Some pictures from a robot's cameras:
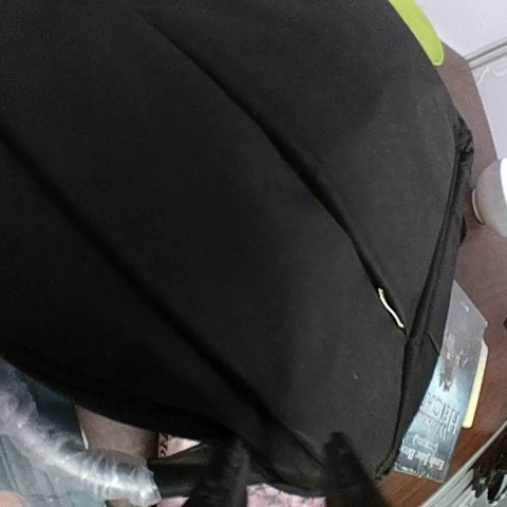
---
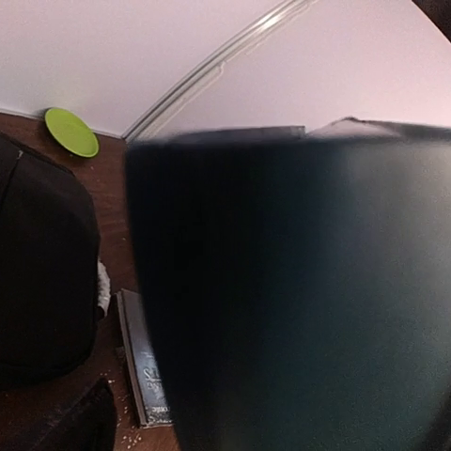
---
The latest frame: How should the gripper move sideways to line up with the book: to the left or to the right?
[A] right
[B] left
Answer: B
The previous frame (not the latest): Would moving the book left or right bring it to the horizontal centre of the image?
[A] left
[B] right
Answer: A
